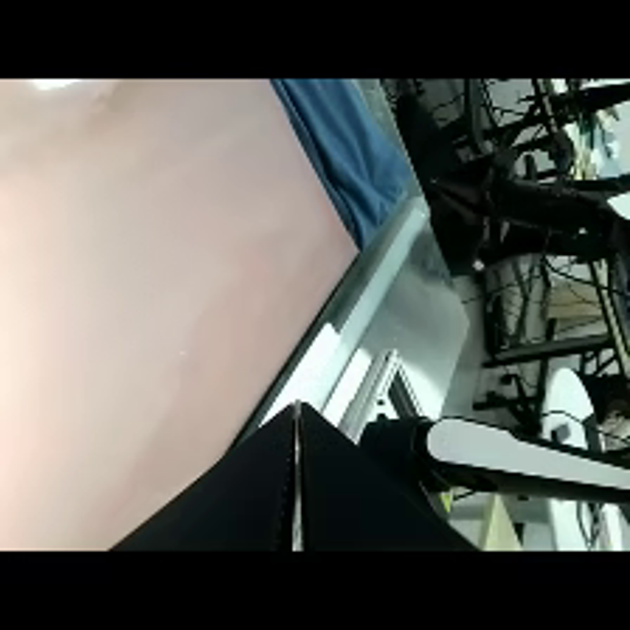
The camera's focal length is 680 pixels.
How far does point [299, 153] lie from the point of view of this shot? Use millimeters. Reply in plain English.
The distance between the lens and point [299, 153] is 894 millimeters.

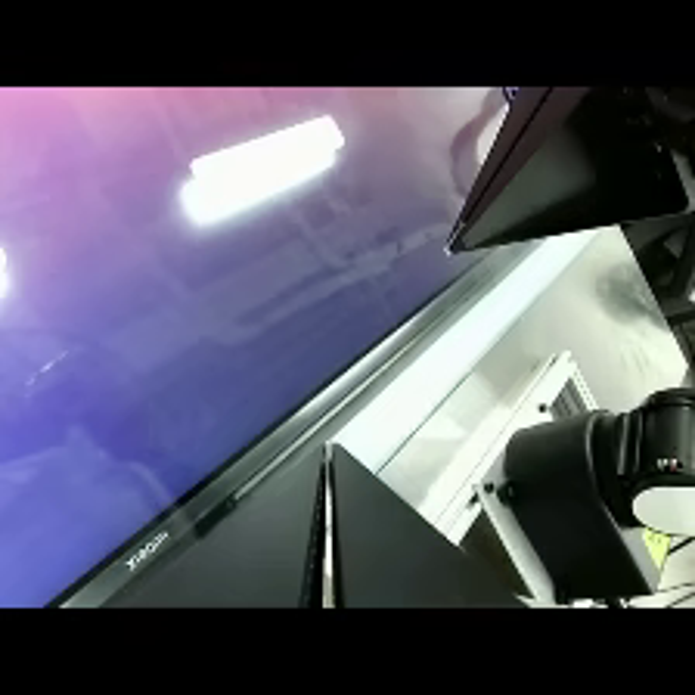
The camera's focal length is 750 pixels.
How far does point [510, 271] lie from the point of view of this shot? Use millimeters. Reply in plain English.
The distance between the lens and point [510, 271] is 745 millimeters.

